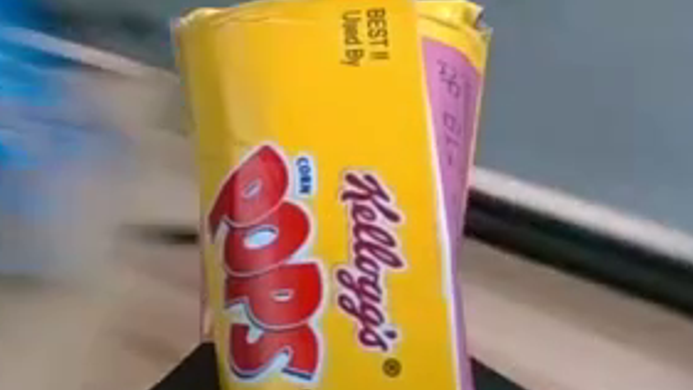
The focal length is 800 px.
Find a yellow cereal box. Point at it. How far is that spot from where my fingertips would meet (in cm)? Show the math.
Where the fingertips would meet: at (332, 373), depth ≈ 10.9 cm
Yellow cereal box: at (329, 146), depth ≈ 8.4 cm
Forward = object depth - fingertip depth = 8.4 - 10.9 = -2.5 cm
Right of the fingertips ≈ -0.3 cm
Down from the fingertips ≈ -2.8 cm
Distance = sqrt(forward^2 + right^2 + down^2) = sqrt((-2.5)^2 + (-0.3)^2 + (-2.8)^2) = 3.8 cm
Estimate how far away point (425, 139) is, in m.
0.084
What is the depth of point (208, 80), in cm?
9.0
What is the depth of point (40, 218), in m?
0.291
